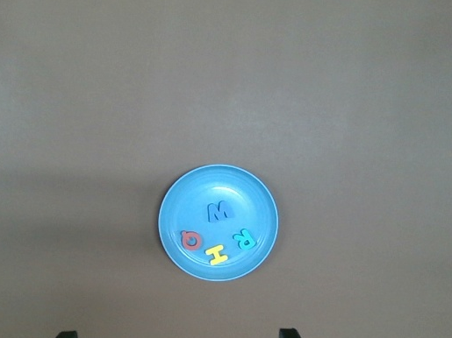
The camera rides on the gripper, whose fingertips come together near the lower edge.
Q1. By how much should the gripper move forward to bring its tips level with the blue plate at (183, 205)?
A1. 16.2 in

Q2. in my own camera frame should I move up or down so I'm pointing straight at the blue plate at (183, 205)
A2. up

